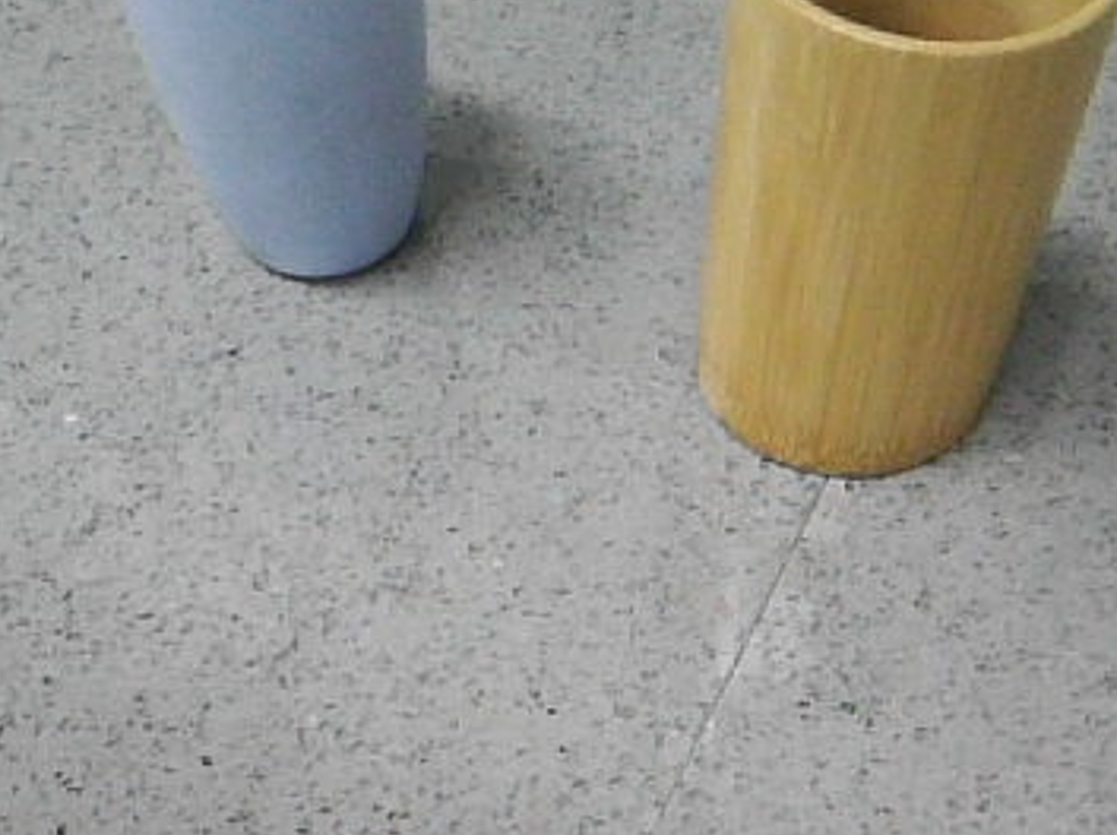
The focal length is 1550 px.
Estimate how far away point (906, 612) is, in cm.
38.4
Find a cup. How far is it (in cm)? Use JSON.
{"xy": [909, 45], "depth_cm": 29.8}
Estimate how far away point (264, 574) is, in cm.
39.2
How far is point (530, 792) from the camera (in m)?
0.358
